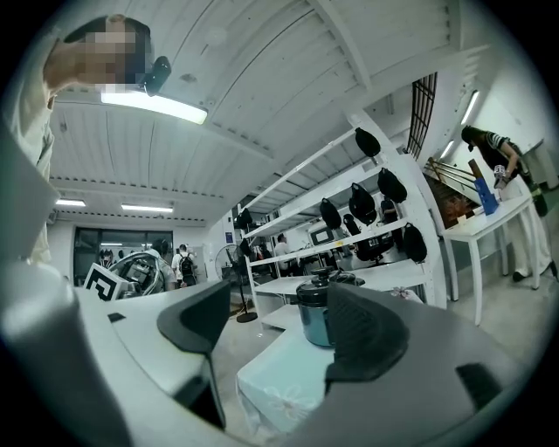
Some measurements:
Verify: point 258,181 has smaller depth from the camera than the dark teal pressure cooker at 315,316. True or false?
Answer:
false
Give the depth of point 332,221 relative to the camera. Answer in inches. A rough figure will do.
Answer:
about 40in
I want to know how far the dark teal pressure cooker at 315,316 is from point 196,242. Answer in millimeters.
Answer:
about 5077mm
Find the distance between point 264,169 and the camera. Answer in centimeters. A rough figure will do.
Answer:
about 266cm
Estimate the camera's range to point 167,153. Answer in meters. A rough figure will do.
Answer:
about 1.67m
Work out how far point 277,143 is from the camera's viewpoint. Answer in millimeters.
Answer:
about 2221mm
